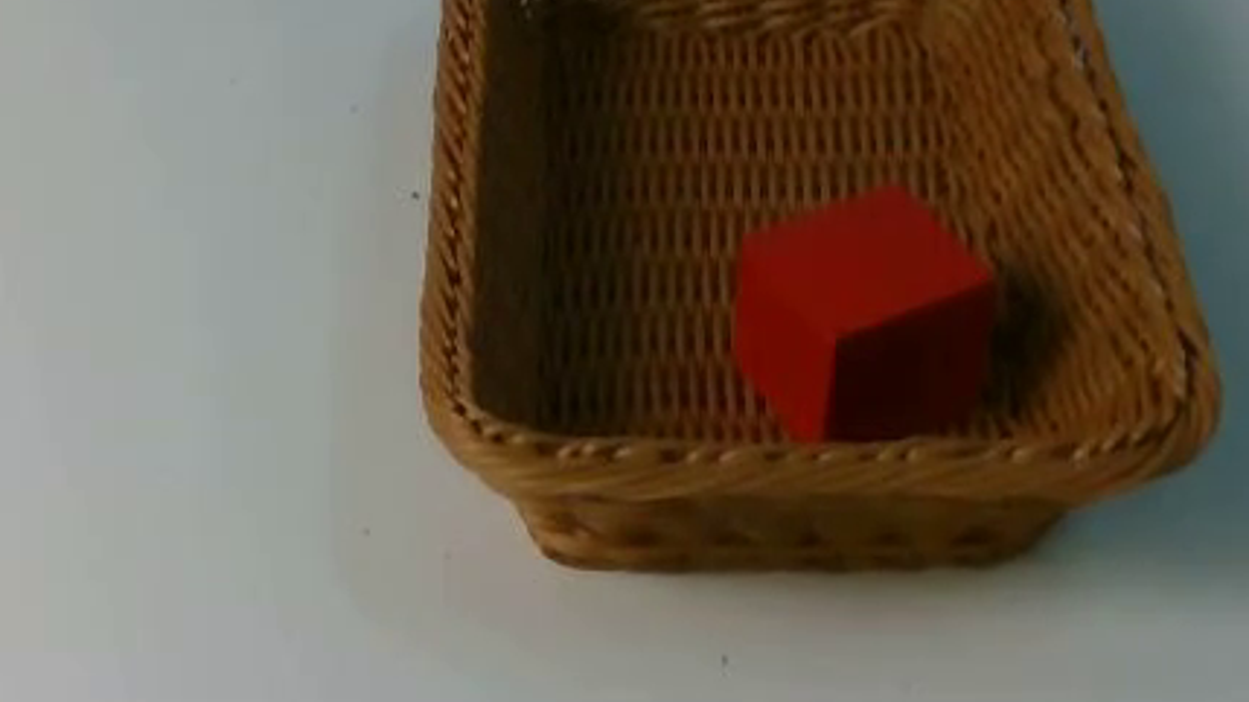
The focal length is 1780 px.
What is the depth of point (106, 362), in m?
0.57
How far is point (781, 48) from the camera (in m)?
0.64
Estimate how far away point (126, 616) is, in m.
0.50
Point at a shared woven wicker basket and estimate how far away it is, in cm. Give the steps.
Location: (464, 205)
Endpoints: (432, 205), (1168, 205)
Size in the image = 1168 - 432 = 736 px
Physical size ≈ 20.2 cm
Distance = focal length * physical size / size in the image = 1780 * 20.2 / 736 = 48.9 cm
